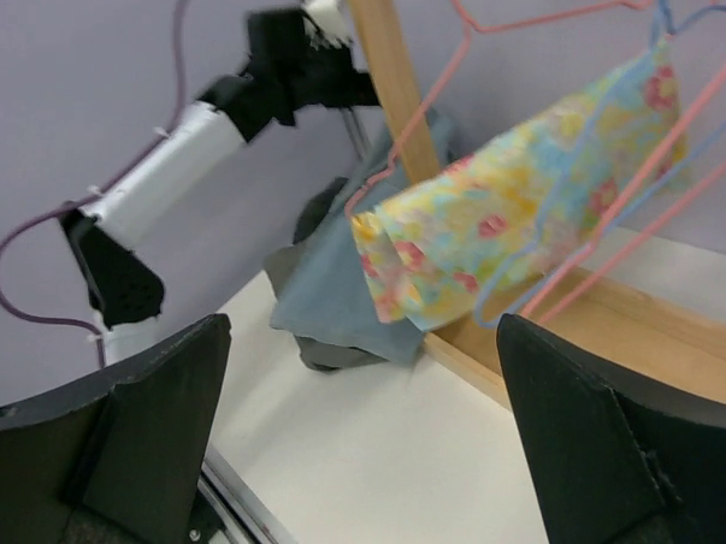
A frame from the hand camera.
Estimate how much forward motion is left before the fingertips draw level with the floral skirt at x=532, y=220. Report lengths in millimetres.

The axial distance from the jaws to the floral skirt at x=532, y=220 is 279 millimeters.

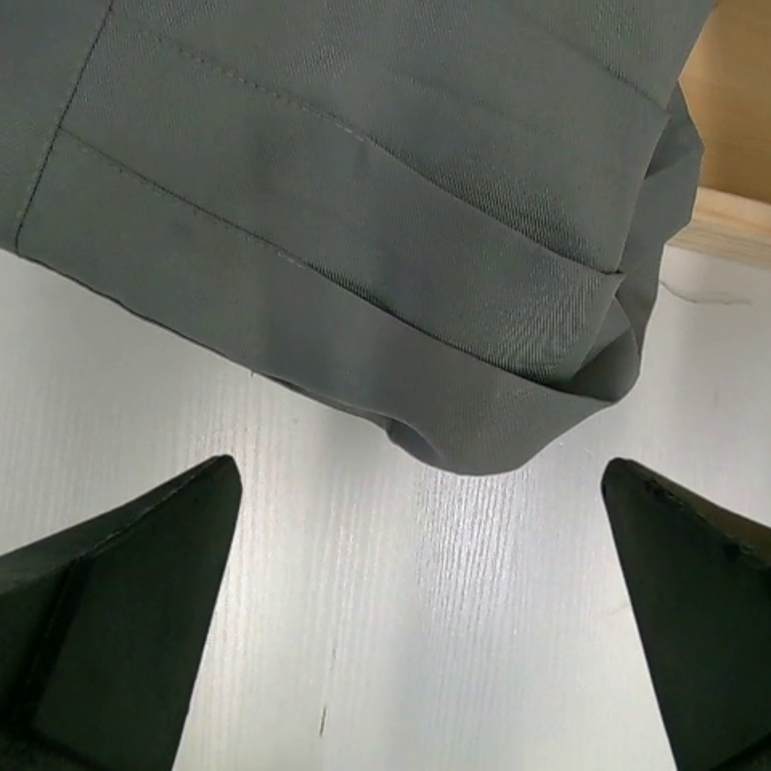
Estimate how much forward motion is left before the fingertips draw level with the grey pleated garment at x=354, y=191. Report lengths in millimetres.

The axial distance from the jaws to the grey pleated garment at x=354, y=191 is 83 millimeters.

